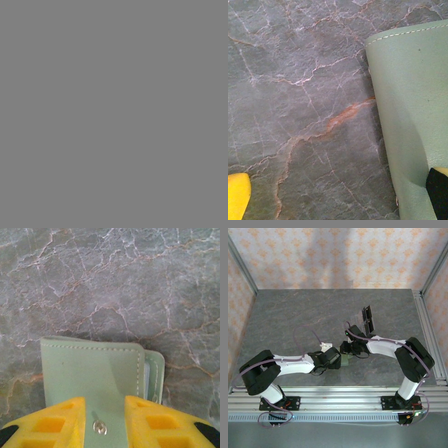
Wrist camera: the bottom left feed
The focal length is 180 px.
[INFO] the little silver snap at [100, 426] camera depth (centimeters): 10
